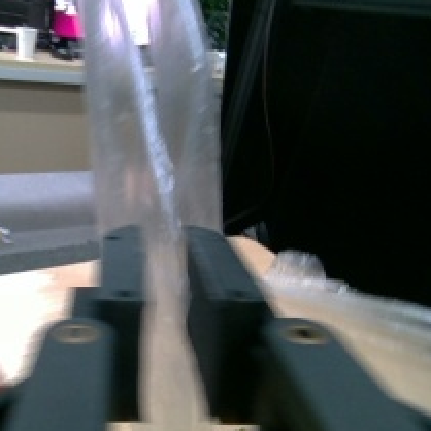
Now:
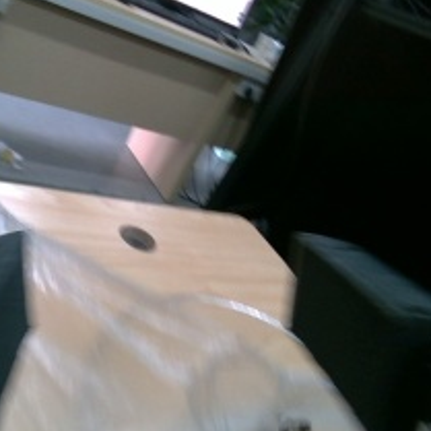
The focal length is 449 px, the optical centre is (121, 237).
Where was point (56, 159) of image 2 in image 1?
[43, 222]
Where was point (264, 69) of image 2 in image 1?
[218, 80]
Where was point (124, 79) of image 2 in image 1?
[87, 128]
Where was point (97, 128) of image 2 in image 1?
[75, 180]
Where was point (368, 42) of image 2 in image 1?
[307, 29]
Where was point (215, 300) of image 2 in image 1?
hidden
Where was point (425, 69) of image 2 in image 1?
[370, 39]
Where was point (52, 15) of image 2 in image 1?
[2, 90]
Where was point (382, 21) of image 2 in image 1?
[314, 7]
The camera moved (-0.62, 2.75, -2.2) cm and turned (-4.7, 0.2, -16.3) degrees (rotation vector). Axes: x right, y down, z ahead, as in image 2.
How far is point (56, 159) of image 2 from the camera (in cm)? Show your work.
Same point in image 1: (43, 222)
Lens distortion: small
Corrected for the turn = (43, 222) rotated by (4.7, -0.2, 16.3) degrees = (53, 164)
Parallax in y = 164 − 159 = 5 px, too small to triangulate
Depth by eye ≈ 209.6 cm
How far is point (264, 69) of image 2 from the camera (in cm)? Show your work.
Same point in image 1: (218, 80)
Lens distortion: small
Corrected for the turn = (218, 80) rotated by (4.7, -0.2, 16.3) degrees = (266, 73)
Parallax in y = 73 − 69 = 4 px, too small to triangulate
Depth by eye ≈ 187.9 cm
